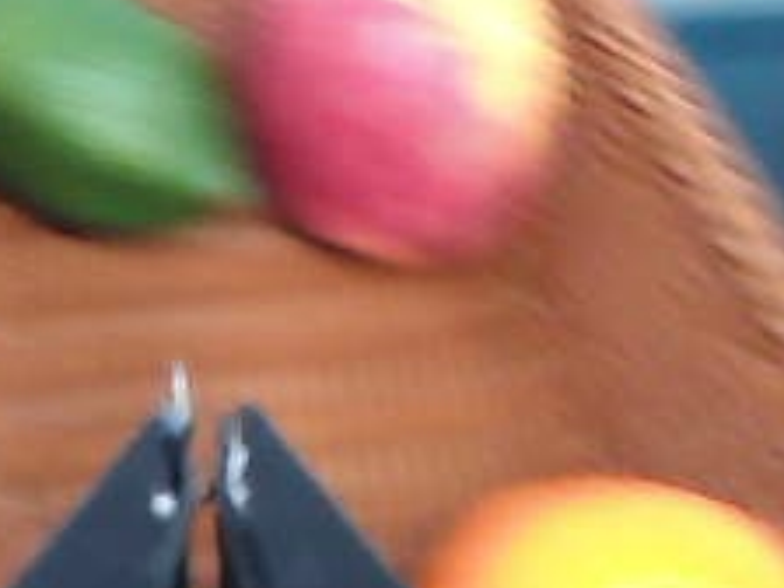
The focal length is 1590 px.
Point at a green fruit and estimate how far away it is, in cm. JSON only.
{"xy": [78, 99], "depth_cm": 35.9}
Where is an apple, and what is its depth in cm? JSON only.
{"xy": [397, 61], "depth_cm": 34.5}
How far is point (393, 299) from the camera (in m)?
0.382
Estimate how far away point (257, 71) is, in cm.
36.3
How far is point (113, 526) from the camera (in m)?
0.104
